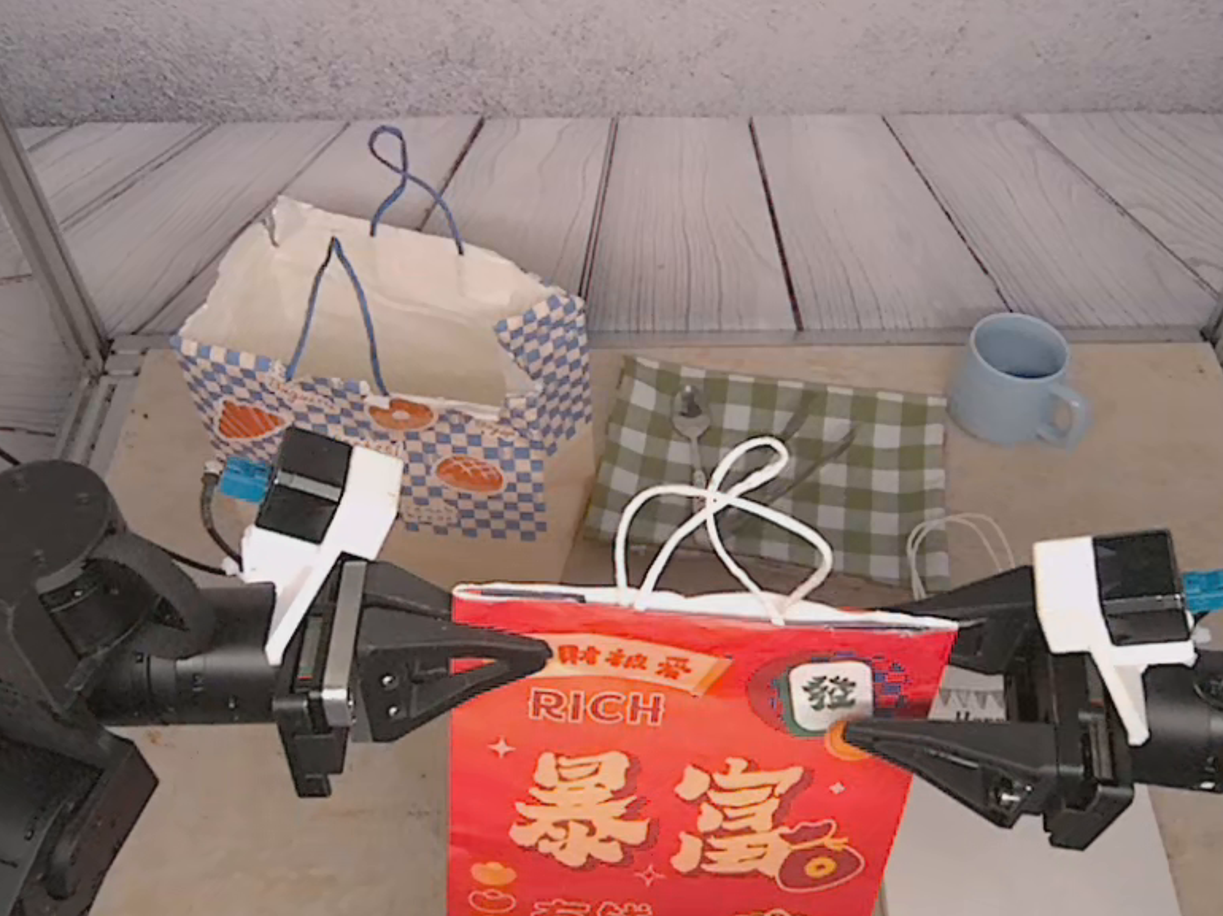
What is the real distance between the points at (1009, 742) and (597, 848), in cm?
20.4
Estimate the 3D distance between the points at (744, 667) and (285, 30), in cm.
74.4
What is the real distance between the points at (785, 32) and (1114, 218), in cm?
39.9
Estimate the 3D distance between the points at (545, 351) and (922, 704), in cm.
47.7
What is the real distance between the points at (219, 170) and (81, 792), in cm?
79.3
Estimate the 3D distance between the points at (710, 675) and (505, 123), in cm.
70.1
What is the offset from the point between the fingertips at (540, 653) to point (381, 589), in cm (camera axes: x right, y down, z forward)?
-6.4, -2.8, -1.3
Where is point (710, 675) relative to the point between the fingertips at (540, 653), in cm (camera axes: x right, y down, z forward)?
7.2, 1.1, 0.7
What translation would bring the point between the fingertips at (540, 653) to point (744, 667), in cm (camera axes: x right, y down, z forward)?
8.6, 0.7, 0.5
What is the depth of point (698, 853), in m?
0.562
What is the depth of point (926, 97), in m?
1.073
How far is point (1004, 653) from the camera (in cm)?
51.3
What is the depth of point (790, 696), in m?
0.518
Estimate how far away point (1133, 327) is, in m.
1.266
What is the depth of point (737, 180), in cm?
112.8
